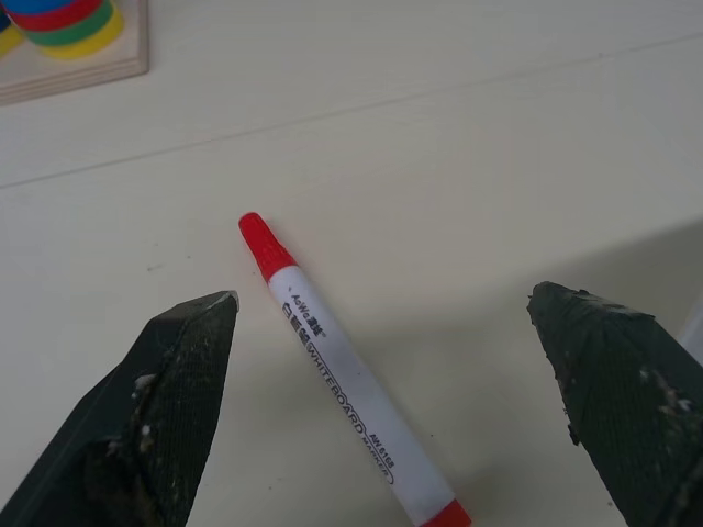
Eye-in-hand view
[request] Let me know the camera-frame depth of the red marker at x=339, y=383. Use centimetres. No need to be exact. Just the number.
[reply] 14
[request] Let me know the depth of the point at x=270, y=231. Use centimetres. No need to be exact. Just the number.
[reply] 18
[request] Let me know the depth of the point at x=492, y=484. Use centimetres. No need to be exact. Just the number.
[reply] 13
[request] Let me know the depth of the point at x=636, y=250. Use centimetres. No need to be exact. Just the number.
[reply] 16
